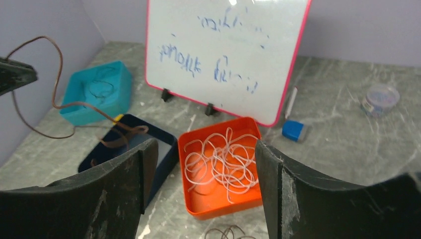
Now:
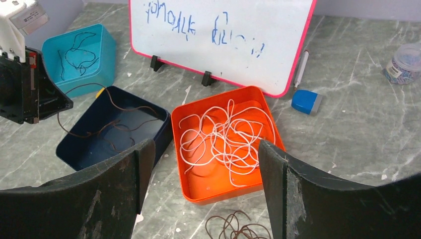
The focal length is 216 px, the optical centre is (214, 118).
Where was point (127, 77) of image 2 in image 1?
[140, 106]
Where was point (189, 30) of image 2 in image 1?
[196, 68]
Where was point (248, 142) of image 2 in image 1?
[244, 165]
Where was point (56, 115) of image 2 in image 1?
[77, 137]
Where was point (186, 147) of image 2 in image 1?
[190, 168]
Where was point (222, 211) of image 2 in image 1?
[219, 226]
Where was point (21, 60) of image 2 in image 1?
moved
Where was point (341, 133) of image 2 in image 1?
[324, 158]
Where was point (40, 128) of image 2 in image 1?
[62, 149]
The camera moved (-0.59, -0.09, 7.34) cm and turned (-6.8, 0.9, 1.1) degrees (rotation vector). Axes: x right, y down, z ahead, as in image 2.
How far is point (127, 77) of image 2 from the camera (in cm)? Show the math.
Match in image 1: (140, 106)
Lens distortion: small
Without the rotation = (140, 106) rotated by (6.8, -0.9, -1.1) degrees = (135, 81)
Parallax in x = 135 - 127 = 8 px, too small to triangulate
Depth by eye ≈ 56.4 cm
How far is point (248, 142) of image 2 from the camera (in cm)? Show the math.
Match in image 1: (244, 165)
Lens distortion: small
Without the rotation = (244, 165) rotated by (6.8, -0.9, -1.1) degrees = (241, 138)
Parallax in x = 241 - 248 = -7 px, too small to triangulate
Depth by eye ≈ 40.8 cm
